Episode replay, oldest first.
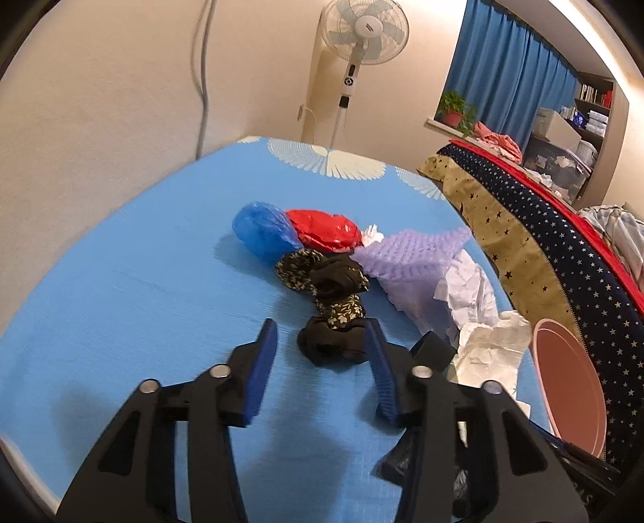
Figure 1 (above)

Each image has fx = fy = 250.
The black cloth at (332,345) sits 5 inches from the camera.
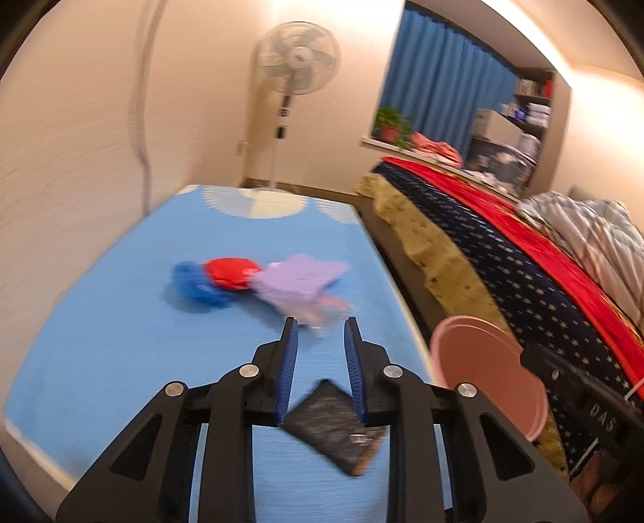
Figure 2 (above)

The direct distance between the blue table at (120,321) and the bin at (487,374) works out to 23 inches.
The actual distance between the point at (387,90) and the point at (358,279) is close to 87 inches.
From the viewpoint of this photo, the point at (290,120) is 54 inches away.
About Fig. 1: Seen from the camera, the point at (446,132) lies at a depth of 52 inches.
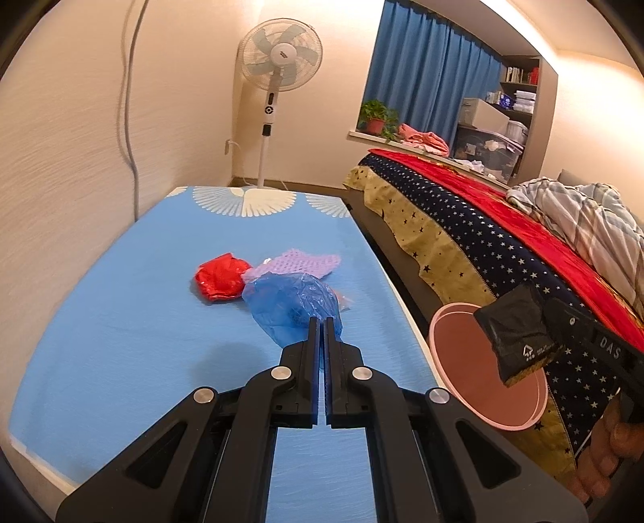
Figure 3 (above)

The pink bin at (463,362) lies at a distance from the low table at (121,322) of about 22 inches.
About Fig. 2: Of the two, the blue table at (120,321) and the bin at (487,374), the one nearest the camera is the blue table.
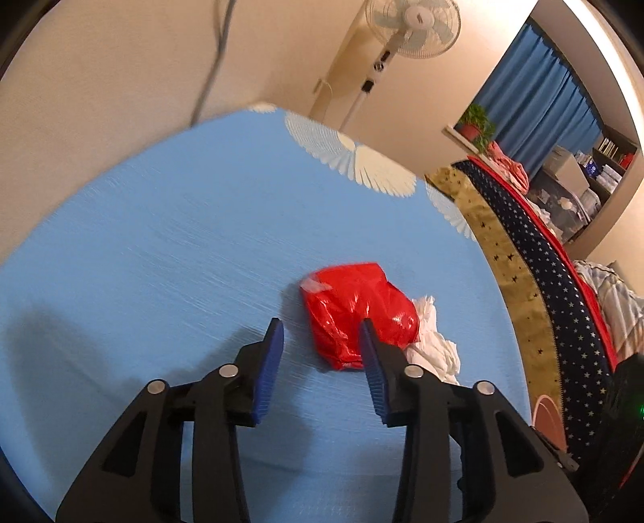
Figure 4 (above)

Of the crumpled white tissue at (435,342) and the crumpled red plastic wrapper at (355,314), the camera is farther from the crumpled white tissue.
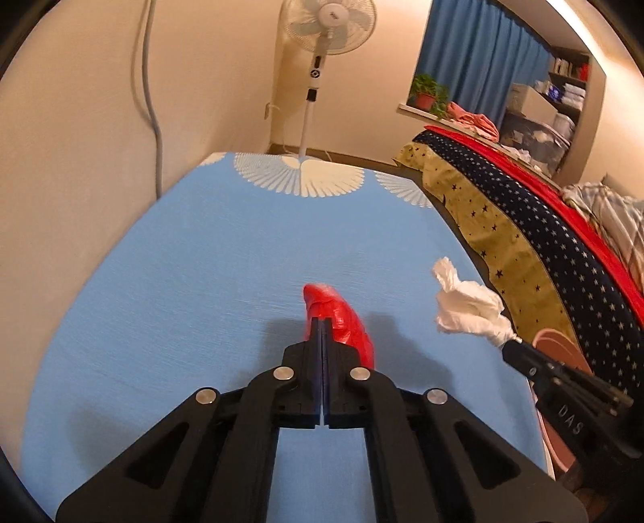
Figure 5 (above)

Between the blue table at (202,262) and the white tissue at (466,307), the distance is 10 inches.
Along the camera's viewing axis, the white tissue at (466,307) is 6 inches out.
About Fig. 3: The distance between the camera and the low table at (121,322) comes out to 8 inches.
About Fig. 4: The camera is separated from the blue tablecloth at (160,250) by 5 inches.
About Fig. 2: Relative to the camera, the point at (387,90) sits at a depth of 72 inches.
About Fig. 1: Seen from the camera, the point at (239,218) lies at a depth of 7 inches.
